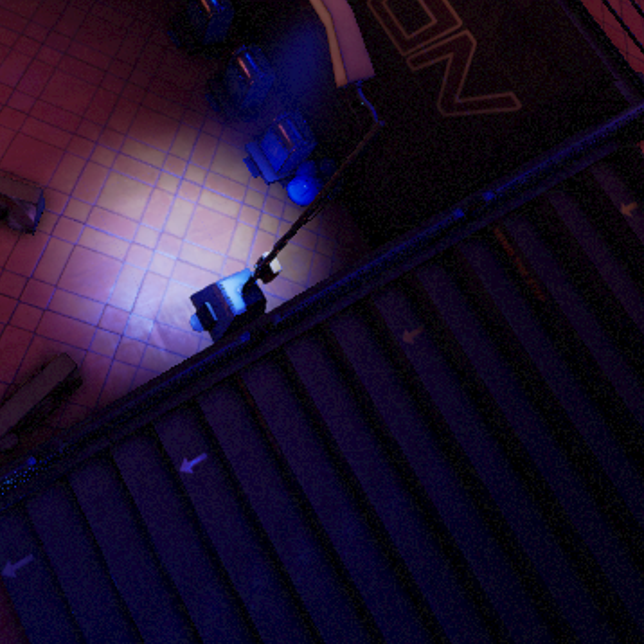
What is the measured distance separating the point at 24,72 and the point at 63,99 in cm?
90

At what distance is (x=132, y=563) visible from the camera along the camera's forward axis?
8.12 meters

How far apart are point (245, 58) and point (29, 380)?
769cm

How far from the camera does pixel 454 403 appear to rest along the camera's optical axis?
811 centimetres

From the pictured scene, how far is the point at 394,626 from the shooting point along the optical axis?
7.92m

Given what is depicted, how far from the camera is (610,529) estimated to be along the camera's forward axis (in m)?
8.07

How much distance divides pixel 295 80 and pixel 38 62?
5.52 metres

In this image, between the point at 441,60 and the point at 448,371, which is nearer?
the point at 448,371

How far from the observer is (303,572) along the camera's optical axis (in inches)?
315

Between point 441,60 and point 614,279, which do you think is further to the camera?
point 441,60

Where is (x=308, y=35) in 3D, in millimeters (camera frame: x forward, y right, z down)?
(12014, -309, -6271)

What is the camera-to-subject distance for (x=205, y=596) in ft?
26.5

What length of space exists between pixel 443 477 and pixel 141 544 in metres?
4.29

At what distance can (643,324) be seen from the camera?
8.03 meters

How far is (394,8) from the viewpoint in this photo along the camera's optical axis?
10096mm

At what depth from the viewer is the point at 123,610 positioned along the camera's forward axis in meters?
8.23

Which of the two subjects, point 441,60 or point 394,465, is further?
point 441,60

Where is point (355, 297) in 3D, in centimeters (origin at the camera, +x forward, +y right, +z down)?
(800, 44, -37)

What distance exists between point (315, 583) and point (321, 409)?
228cm

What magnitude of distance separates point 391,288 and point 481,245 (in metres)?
1.42

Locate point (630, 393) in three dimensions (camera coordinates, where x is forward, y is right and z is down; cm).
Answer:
(802, 406, 90)
